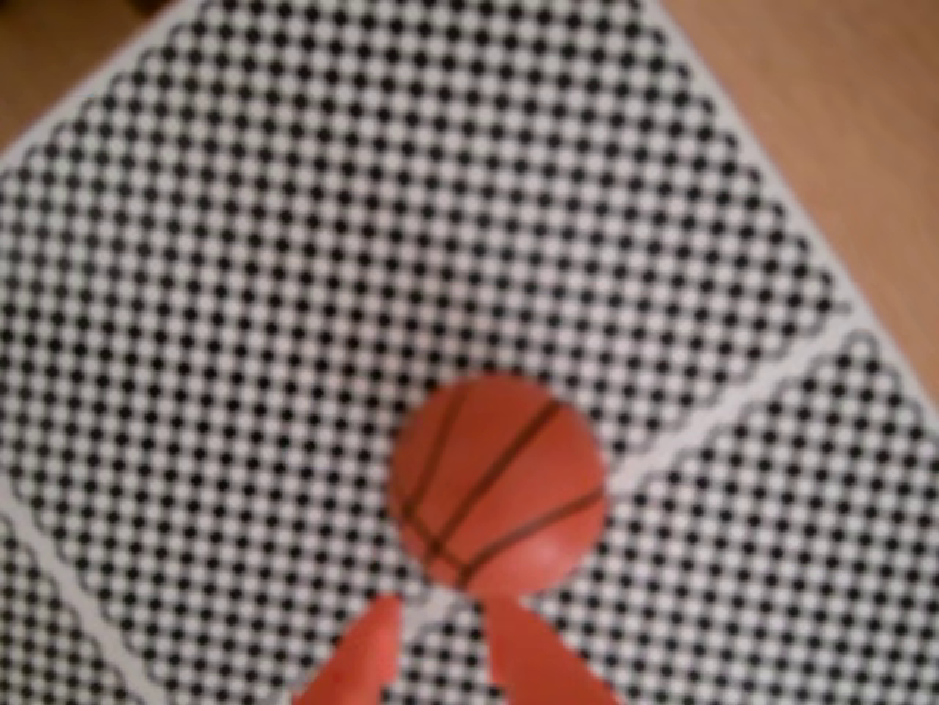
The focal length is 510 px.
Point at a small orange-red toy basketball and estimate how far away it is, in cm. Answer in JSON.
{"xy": [496, 500], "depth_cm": 12.6}
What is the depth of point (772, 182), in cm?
17.6
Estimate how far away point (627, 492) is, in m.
0.184
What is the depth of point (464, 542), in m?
0.128
